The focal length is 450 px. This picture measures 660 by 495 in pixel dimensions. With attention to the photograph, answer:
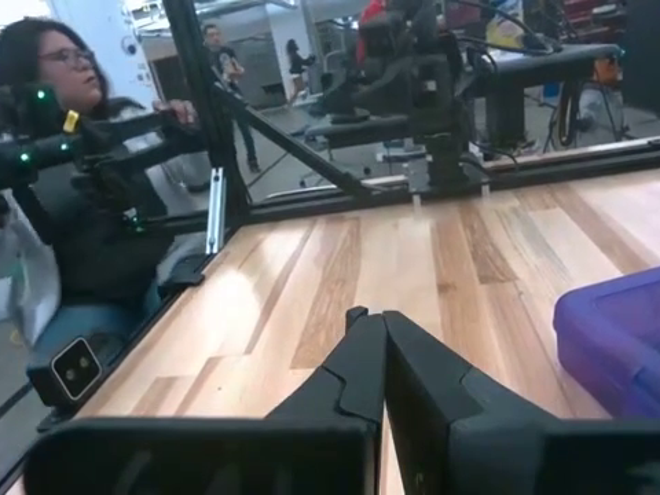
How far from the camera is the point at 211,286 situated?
56.0 cm

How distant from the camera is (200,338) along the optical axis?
45.1 centimetres

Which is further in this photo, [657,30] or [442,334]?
[657,30]

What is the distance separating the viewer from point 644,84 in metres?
3.260

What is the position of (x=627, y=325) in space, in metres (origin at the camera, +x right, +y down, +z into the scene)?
(0.203, 0.053, 0.298)

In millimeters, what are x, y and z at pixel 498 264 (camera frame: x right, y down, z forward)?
(179, 18, 469)

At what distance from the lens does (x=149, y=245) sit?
2.554ft

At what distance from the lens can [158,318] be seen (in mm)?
510

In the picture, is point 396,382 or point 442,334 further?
point 442,334

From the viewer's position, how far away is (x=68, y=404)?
38.5 cm

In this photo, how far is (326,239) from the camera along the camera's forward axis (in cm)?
63.1

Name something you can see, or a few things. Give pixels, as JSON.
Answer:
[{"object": "person", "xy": [48, 179]}]

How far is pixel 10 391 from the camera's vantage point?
187.2 centimetres

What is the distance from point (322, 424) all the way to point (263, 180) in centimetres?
73.1

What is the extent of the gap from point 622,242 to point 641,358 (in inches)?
10.29

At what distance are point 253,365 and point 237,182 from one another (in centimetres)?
40.6

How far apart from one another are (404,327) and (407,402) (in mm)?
18
